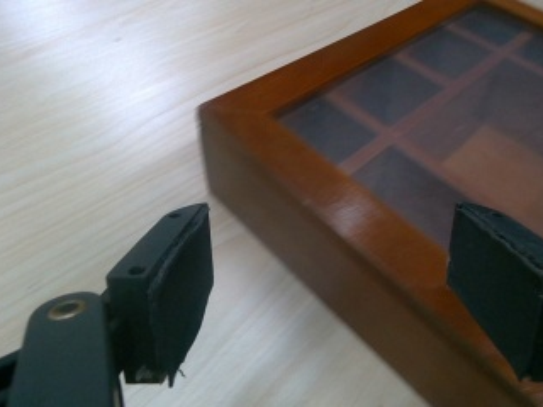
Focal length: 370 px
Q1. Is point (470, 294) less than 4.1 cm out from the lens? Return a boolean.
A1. False

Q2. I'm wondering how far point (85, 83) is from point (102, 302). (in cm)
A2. 25.3

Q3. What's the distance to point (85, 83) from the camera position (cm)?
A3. 27.3

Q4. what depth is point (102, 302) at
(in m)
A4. 0.067

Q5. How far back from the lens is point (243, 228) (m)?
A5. 0.206

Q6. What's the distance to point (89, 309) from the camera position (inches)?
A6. 2.6

